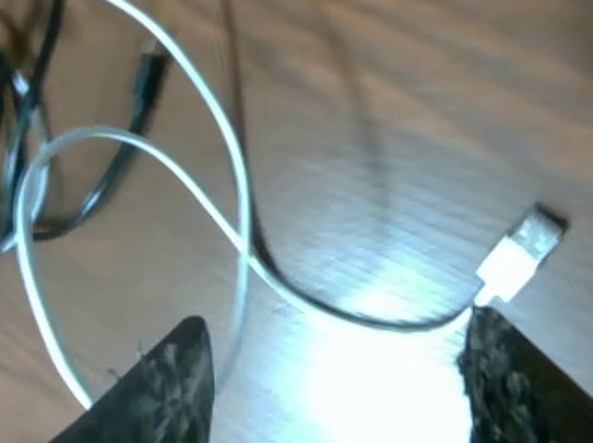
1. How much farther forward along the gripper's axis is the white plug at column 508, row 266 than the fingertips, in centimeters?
Approx. 8.8 cm.
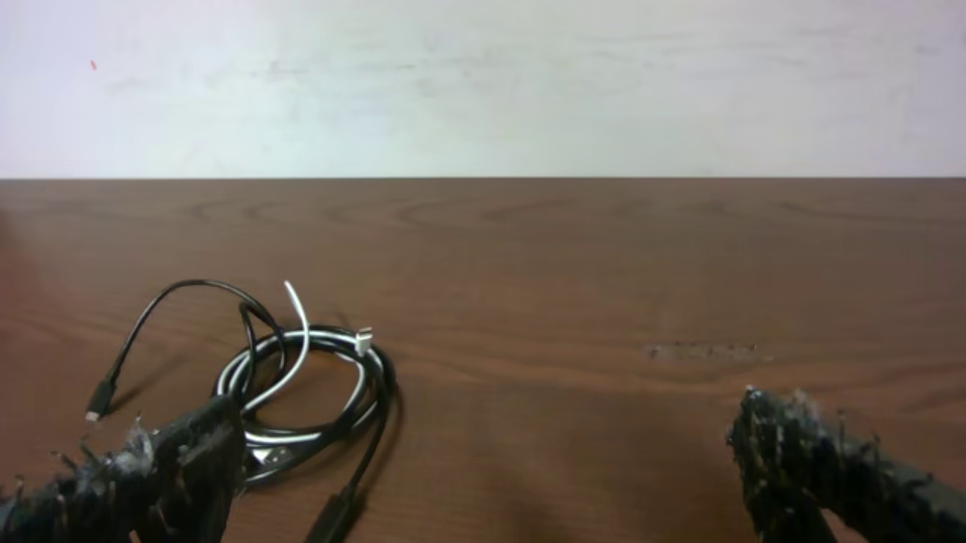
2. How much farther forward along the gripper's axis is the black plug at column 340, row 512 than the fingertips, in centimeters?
Approx. 10.4 cm.
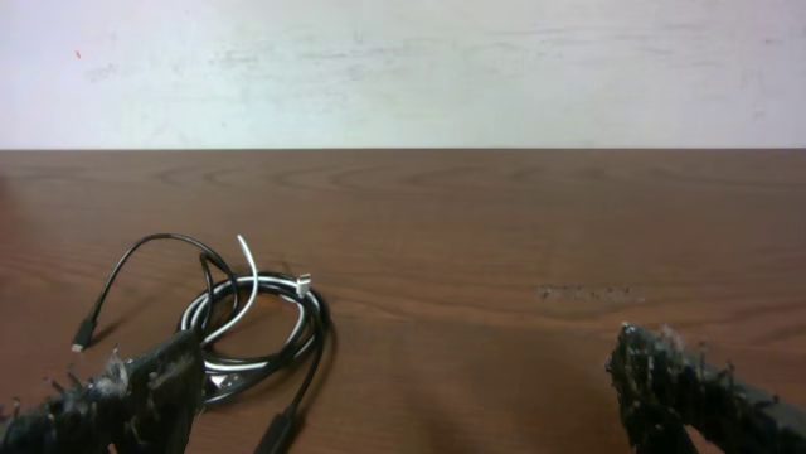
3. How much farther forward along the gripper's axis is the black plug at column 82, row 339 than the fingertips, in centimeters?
Approx. 19.0 cm.
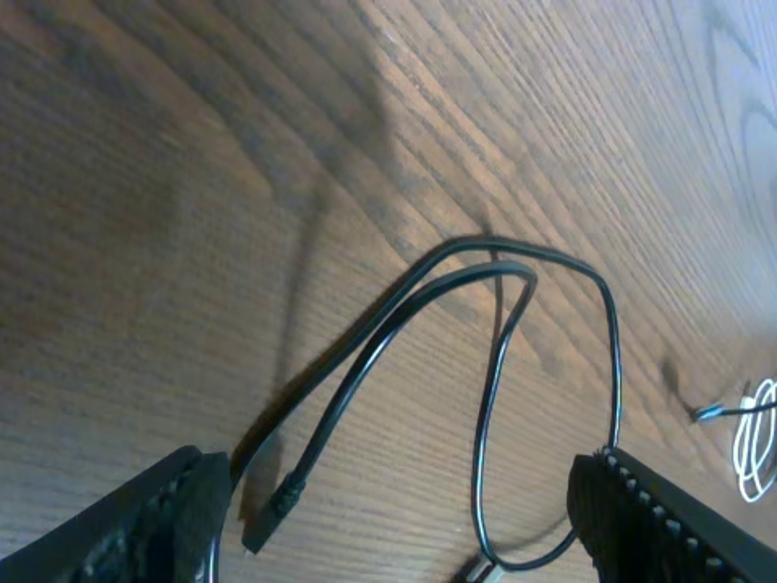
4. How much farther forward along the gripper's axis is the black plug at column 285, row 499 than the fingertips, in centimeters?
Approx. 5.4 cm.
